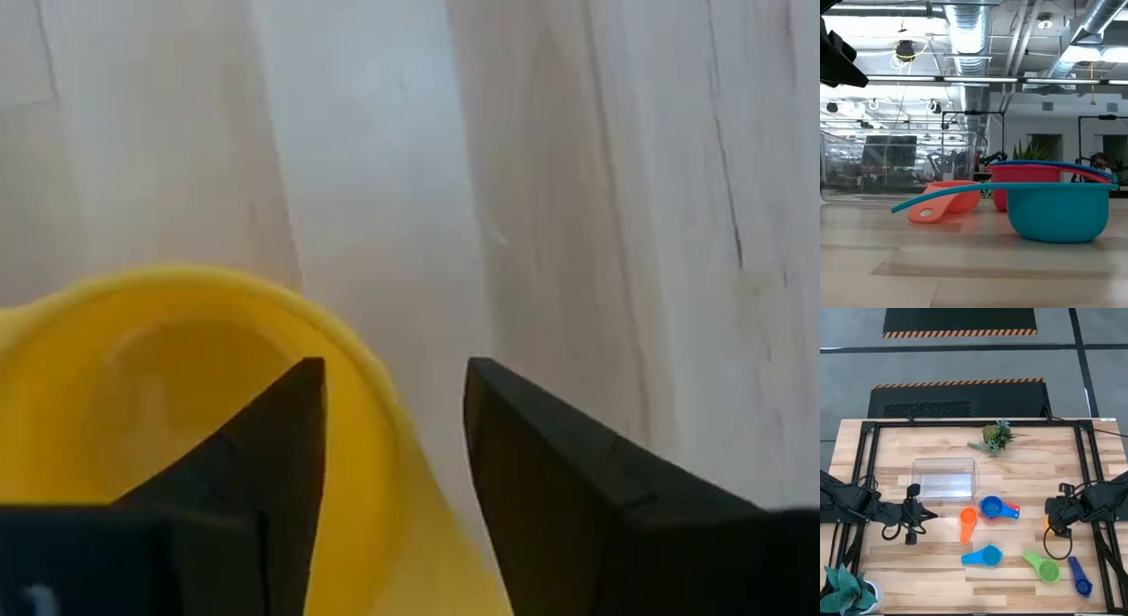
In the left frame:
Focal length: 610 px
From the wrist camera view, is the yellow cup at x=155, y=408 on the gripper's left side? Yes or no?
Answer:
Yes
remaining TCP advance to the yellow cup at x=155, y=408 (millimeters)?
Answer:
14
